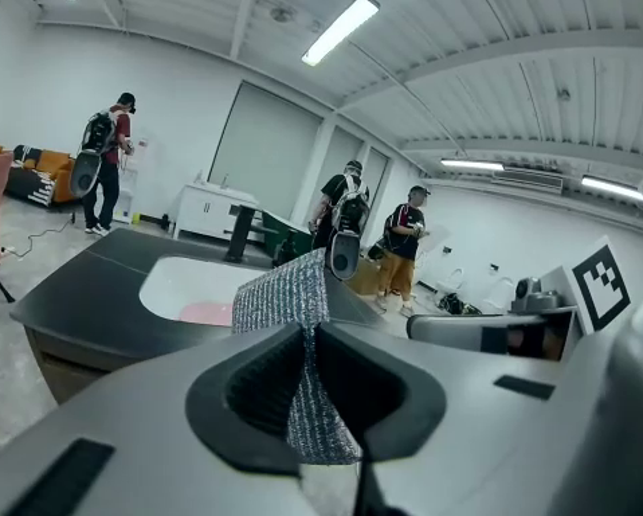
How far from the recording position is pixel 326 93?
2698 millimetres

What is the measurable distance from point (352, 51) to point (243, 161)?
2.20 metres

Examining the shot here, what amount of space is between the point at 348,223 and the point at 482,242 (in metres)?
3.58

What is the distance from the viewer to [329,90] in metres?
2.65

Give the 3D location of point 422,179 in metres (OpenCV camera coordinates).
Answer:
(2.593, -1.926, 4.656)

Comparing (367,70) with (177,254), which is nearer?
(177,254)

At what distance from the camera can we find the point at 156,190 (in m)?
2.26

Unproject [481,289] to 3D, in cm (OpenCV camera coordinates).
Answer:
(321.4, 72.1, 360.1)

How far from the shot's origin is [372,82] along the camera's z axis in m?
2.16

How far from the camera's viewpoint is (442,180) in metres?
4.27

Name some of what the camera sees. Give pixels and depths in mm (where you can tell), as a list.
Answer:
- scrubber [285,294]
- plate [204,312]: 375 mm

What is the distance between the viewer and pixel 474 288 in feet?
12.20

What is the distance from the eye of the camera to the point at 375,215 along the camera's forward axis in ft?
14.27

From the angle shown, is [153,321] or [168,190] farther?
[168,190]

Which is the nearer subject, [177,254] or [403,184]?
[177,254]

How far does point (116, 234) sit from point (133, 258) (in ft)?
0.56

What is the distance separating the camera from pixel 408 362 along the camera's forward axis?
0.07m

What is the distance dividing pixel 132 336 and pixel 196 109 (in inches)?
129.49
